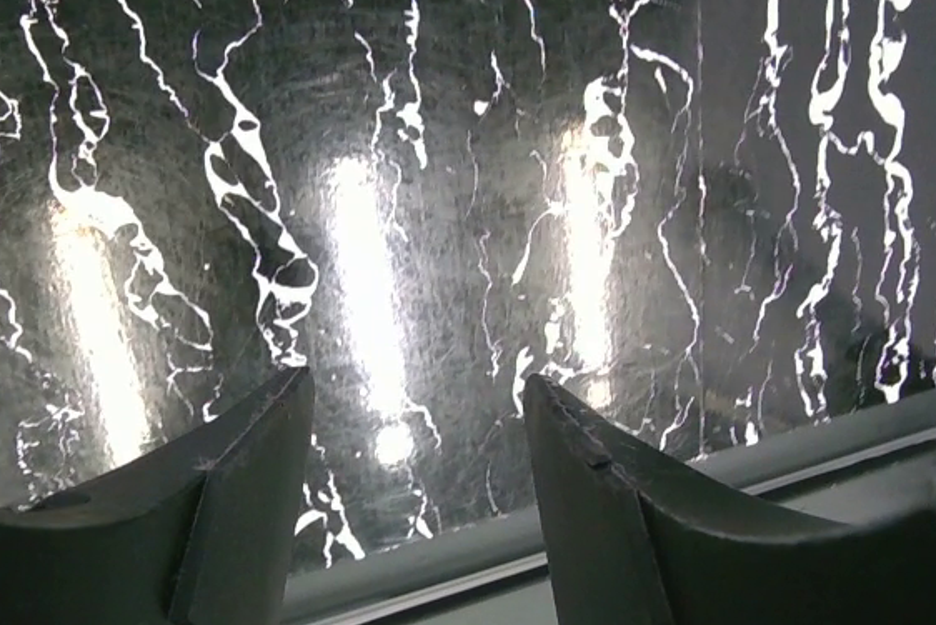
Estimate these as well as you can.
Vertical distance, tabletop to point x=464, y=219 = 0 mm
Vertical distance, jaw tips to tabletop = 134 mm
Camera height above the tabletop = 270 mm
